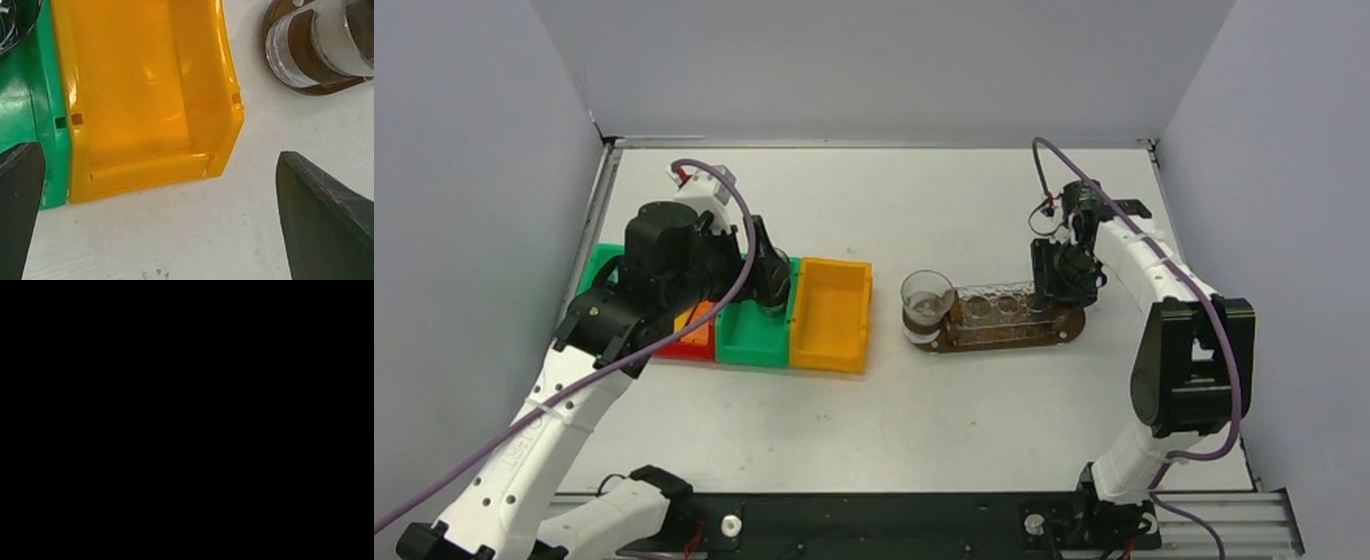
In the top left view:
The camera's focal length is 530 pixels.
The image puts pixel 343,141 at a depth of 49.2 centimeters.
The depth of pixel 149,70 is 42.3 centimeters.
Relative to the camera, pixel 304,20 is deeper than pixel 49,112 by 5.5 centimeters.
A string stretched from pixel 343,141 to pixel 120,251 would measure 22.8 centimeters.
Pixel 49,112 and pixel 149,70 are 11.8 centimeters apart.
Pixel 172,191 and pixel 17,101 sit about 14.0 centimeters from each other.
